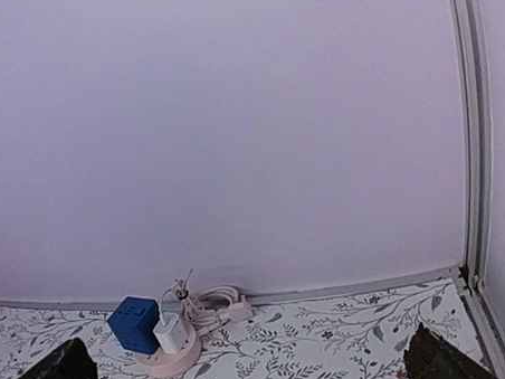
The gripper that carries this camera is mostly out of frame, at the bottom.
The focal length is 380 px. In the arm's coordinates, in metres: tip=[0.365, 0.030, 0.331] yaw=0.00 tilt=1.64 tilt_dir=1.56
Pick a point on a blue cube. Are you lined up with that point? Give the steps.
Blue cube: pixel (133, 321)
Going straight down, the gripper lands: below the picture
Offset right in the picture ≈ -0.225 m
Offset up in the picture ≈ 0.305 m
Picture right, in the arm's axes = (cos(yaw), sin(yaw)) = (cos(0.00), sin(0.00)) = (1.000, 0.000)
Picture up, in the arm's axes = (-sin(yaw), cos(yaw)) = (0.000, 1.000)
Move = offset right × picture right + offset up × picture up = -0.225 × (1.000, 0.000) + 0.305 × (0.000, 1.000) = (-0.225, 0.305) m
Target = tip + move = (0.365, 0.030) + (-0.225, 0.305) = (0.140, 0.335) m
Distance to move = √((-0.225)² + 0.305²) = 0.379 m
Lined up (within 0.02 m)? 0.379 ≥ 0.02, so no
